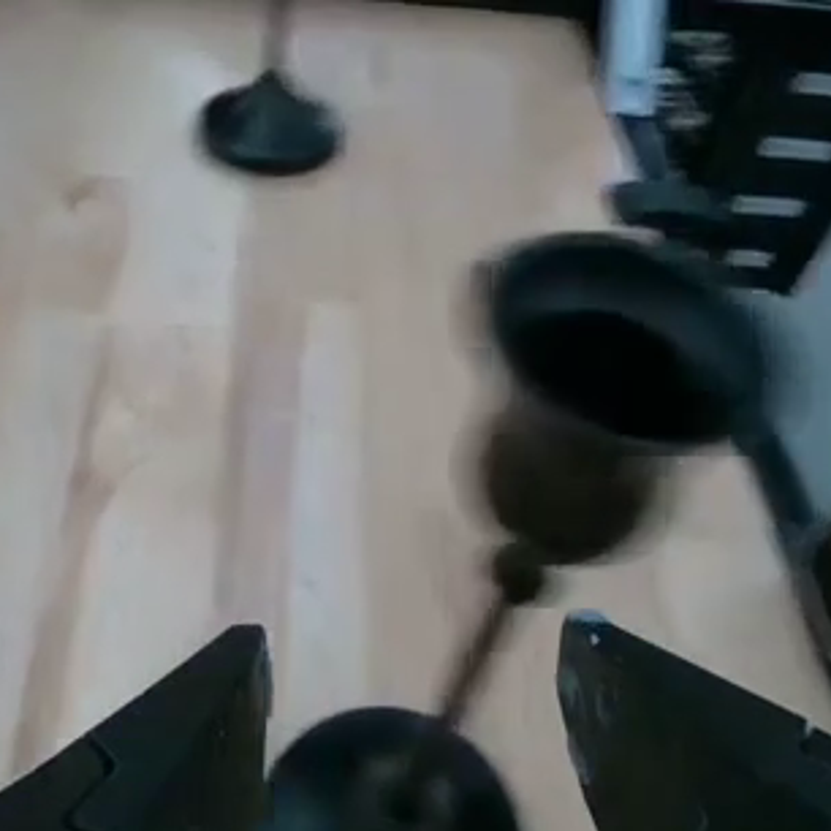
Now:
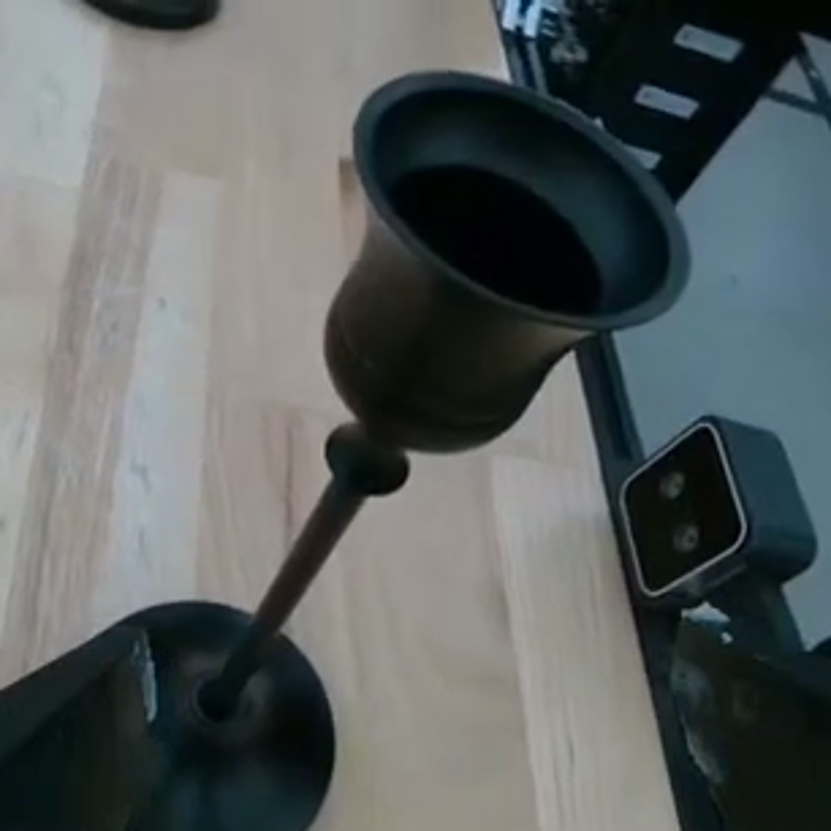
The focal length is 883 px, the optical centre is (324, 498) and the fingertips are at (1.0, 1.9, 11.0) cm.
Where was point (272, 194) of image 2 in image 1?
[406, 308]
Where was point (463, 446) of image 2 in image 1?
[587, 558]
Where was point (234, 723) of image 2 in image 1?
[421, 826]
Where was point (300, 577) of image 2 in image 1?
[466, 673]
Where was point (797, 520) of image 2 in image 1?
out of view
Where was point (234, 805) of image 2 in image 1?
out of view
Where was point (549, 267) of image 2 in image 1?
[658, 387]
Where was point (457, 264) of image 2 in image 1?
[572, 403]
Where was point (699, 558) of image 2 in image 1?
out of view
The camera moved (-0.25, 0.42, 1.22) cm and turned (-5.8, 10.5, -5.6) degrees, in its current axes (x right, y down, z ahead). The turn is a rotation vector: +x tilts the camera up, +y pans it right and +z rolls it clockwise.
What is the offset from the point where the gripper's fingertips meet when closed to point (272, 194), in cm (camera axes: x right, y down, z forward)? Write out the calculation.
Match in image 1: (406, 308)
Lens distortion: small, but the parallax is too slight for a reliable depth
Depth by eye ≈ 33.2 cm
Right of the camera = (x - centre x) · depth / focal length = (272 - 324) · 33.2 / 883 = -2.0 cm
Down from the camera = (y - centre y) · depth / focal length = (194 - 498) · 33.2 / 883 = -11.4 cm
Offset = (right, down, depth) - fingertips = (-2.0, -11.4, 33.2) - (1.0, 1.9, 11.0) = (-3.0, -13.3, 22.2) cm
Between the fingers? no
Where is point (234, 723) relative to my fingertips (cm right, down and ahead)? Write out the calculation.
Match in image 1: (421, 826)
Lens distortion: small
Without the rotation = (421, 826) rotated by (5.8, -10.5, 5.6) degrees = (231, 727)
Shift in y = 727 - 723 = 4 px, too small to triangulate
Depth by eye ≈ 20.3 cm
Right of the camera = (x - centre x) · depth / focal length = (234 - 324) · 20.3 / 883 = -2.1 cm
Down from the camera = (y - centre y) · depth / focal length = (723 - 498) · 20.3 / 883 = 5.2 cm
Offset = (right, down, depth) - fingertips = (-2.1, 5.2, 20.3) - (1.0, 1.9, 11.0) = (-3.1, 3.3, 9.3) cm
Between the fingers? no
